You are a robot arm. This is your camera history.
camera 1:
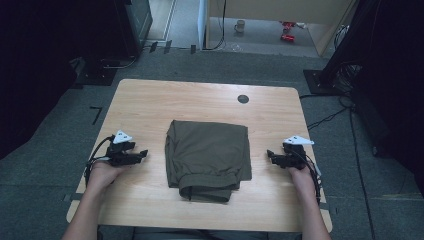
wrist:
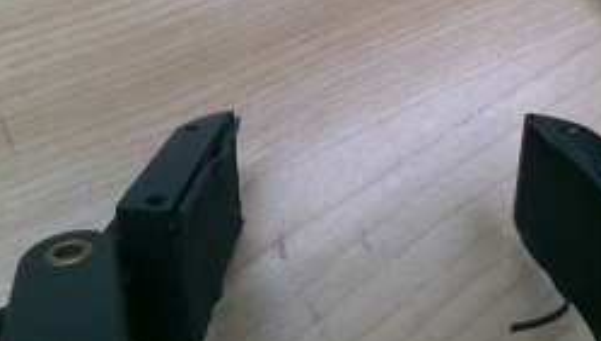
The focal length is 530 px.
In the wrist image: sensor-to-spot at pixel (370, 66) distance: 0.126 metres.
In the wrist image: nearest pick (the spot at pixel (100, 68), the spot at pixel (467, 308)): The spot at pixel (467, 308).
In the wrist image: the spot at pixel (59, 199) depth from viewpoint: 0.114 metres.
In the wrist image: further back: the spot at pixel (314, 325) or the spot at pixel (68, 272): The spot at pixel (314, 325).
